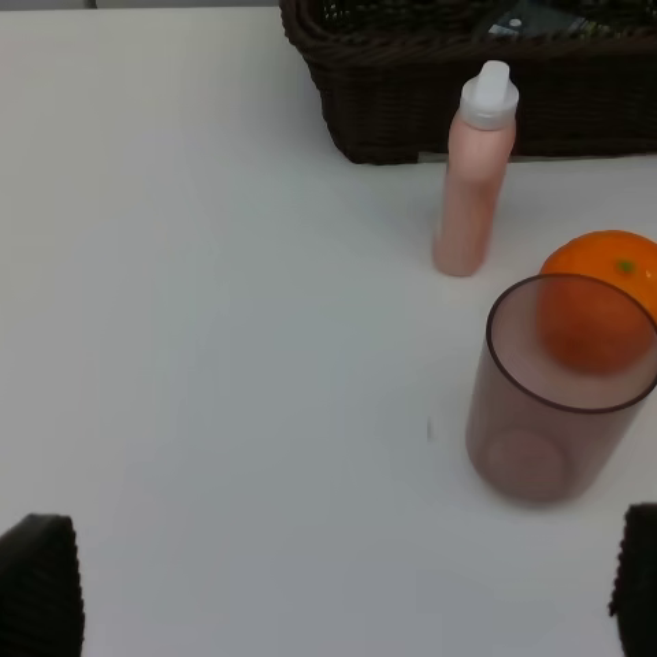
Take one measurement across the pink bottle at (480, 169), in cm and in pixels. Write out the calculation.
True span ≈ 2.9 cm
Endpoints: (449, 163), (504, 174)
Span in the image = √((504 - 449)² + (174 - 163)²) = 56 px
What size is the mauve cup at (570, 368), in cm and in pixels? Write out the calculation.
True span ≈ 10.5 cm
Endpoints: (544, 501), (588, 279)
Span in the image = √((588 - 544)² + (501 - 279)²) = 226 px
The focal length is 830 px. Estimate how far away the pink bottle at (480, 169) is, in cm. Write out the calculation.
Distance = focal length × true span / span in the image = 830 × 2.9 / 56 = 43.0 cm
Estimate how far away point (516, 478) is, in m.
0.377
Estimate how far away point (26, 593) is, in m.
0.098
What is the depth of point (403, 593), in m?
0.378
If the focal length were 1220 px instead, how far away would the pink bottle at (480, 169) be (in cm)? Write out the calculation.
Distance = focal length × true span / span in the image = 1220 × 2.9 / 56 = 63.2 cm
